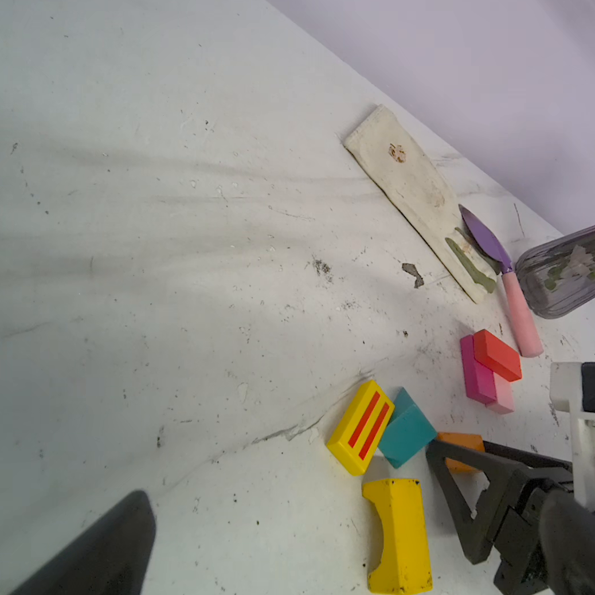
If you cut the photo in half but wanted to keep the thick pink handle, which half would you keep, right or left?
right
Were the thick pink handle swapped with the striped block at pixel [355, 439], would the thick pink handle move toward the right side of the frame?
no
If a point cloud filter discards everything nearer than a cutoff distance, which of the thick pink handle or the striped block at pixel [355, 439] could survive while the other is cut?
the thick pink handle
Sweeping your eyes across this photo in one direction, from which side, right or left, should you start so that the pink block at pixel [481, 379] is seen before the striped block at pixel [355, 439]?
right
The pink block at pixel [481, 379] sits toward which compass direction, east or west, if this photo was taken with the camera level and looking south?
west
